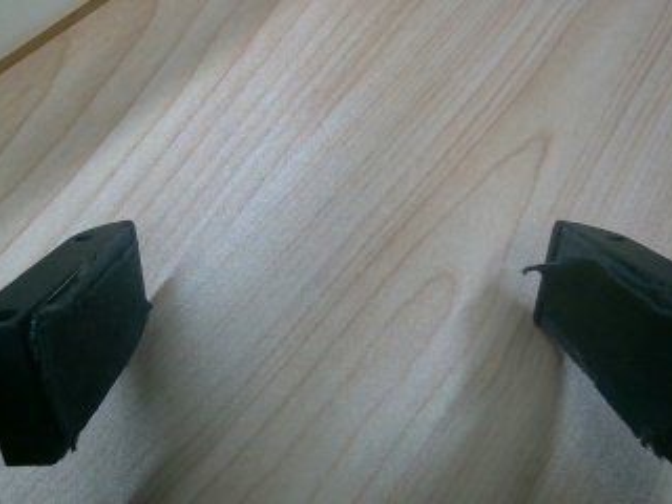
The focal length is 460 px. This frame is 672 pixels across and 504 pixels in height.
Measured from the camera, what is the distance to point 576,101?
0.13 meters

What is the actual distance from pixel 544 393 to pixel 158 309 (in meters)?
0.08

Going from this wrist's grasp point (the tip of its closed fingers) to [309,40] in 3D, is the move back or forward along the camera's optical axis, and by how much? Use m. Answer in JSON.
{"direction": "forward", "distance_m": 0.020}

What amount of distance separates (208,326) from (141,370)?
0.02 metres

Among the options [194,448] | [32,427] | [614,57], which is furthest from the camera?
[614,57]

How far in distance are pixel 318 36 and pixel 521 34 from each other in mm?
60

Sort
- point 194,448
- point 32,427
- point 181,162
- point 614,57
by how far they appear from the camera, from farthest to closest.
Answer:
point 614,57 → point 181,162 → point 194,448 → point 32,427

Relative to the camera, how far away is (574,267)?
8.1 cm

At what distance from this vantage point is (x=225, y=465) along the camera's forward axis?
87 millimetres

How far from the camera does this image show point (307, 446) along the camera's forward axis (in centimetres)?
8.9

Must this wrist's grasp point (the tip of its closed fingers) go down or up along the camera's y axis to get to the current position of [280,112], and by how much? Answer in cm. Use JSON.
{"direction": "up", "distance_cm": 3.9}

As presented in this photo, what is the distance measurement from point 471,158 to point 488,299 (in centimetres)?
3.7

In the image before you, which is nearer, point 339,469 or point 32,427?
point 32,427

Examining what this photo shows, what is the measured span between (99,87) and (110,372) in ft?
0.28

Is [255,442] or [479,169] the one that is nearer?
[255,442]

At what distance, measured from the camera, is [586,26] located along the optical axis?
0.14m

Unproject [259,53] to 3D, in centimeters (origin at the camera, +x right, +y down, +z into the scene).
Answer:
(-2.2, -5.7, 12.9)

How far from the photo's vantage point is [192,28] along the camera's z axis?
132 mm

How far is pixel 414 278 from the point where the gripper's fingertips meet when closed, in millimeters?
17

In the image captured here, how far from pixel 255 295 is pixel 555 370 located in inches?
2.59

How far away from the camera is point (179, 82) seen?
124 mm

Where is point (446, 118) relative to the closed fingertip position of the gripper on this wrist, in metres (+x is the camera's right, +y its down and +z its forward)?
(0.027, -0.038, 0.011)

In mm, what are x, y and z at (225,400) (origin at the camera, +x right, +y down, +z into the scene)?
(-23, 30, 92)

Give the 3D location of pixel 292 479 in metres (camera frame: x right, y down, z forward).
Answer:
(-0.008, 0.044, 0.087)

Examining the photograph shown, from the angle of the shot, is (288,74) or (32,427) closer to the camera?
(32,427)

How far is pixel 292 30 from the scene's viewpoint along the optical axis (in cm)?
13.4

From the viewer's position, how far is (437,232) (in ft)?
0.36
